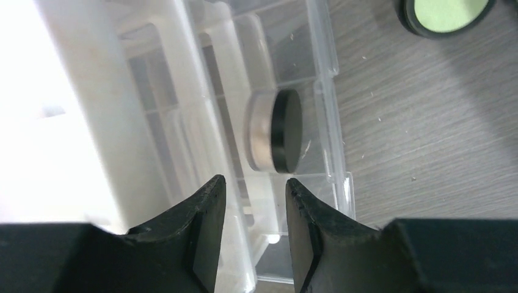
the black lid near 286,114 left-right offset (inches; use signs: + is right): 0.9
